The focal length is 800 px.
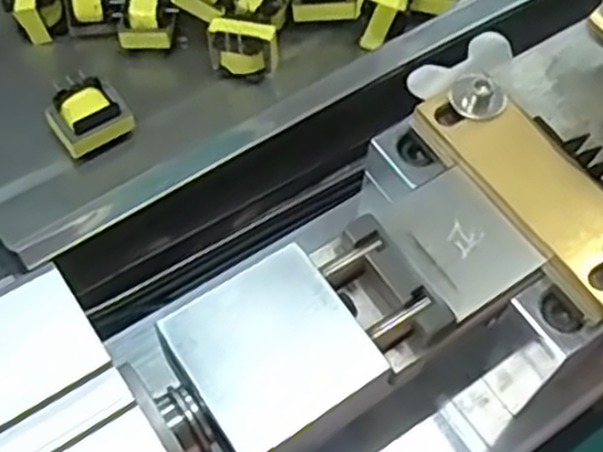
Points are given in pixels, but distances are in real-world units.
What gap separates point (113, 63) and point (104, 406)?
0.20 metres

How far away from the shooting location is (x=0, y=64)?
31.8 cm

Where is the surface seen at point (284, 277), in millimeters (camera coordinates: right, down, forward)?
(-4, 13, 194)

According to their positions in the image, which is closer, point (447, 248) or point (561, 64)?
point (447, 248)

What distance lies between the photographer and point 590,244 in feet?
0.67

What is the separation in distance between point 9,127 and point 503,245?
0.628ft

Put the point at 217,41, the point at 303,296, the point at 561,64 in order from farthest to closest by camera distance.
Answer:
1. the point at 217,41
2. the point at 561,64
3. the point at 303,296

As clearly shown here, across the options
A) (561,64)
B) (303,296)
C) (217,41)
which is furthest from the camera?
(217,41)

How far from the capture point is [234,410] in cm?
17.9

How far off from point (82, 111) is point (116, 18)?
1.97 inches

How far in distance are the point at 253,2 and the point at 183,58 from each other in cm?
3.9

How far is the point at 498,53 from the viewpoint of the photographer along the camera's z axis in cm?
27.8

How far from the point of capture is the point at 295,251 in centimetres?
19.7

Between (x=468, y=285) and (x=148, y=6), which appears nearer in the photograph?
(x=468, y=285)

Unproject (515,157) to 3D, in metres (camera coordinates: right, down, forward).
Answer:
(0.058, -0.019, 0.218)

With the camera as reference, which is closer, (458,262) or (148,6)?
(458,262)

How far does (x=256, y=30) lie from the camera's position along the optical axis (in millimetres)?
296

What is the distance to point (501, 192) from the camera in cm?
21.3

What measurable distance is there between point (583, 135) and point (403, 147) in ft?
0.17

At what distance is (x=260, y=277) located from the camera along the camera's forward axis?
194mm

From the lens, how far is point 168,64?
0.32 meters

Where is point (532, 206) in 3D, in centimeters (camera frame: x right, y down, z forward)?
(6.1, -0.5, 21.0)

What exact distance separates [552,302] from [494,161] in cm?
4.0
